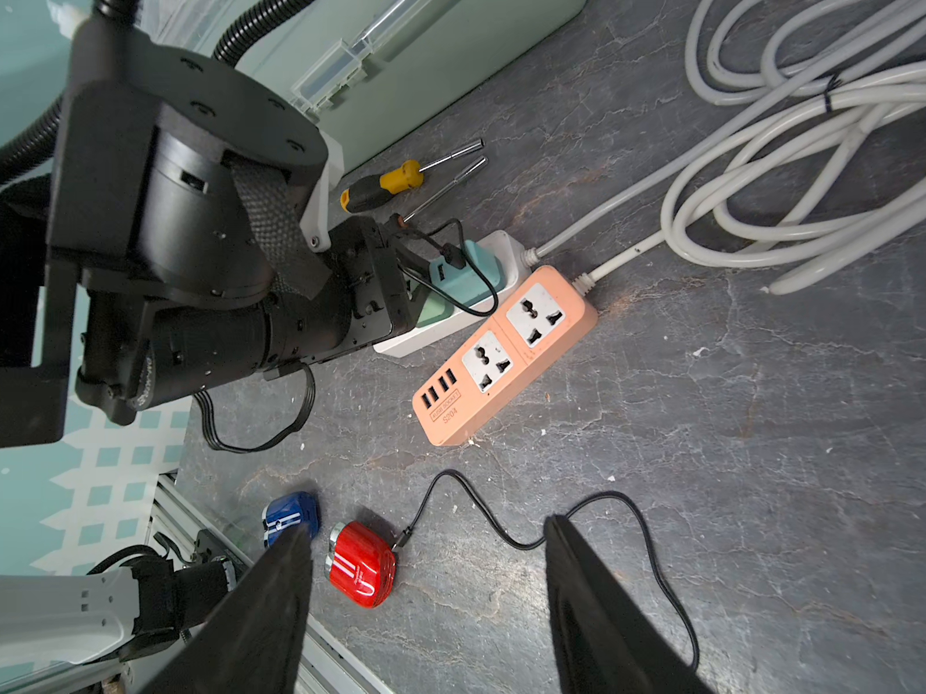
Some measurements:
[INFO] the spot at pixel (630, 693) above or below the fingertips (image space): below
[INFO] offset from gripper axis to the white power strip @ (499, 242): 5.9 centimetres to the right; 1.0 centimetres up
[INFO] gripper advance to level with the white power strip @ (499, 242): 24.9 centimetres
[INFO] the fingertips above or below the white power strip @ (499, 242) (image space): below
